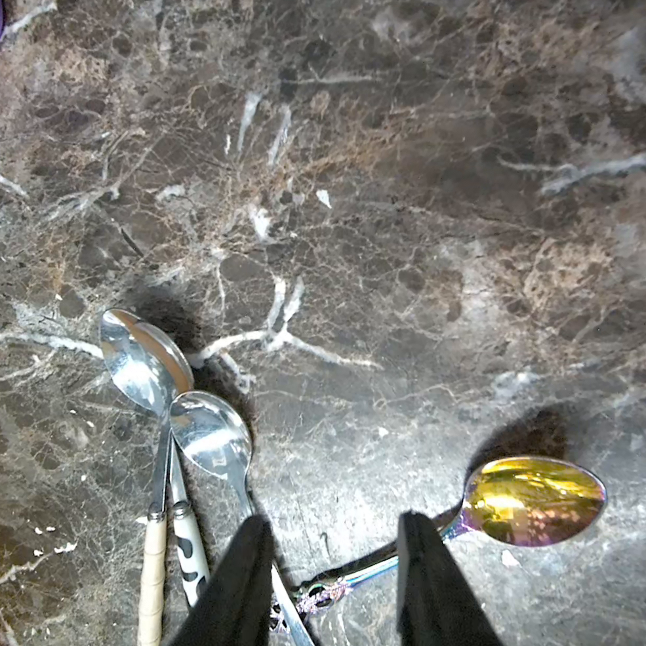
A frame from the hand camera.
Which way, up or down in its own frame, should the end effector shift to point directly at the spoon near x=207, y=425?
down
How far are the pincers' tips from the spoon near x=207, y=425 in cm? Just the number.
11.8
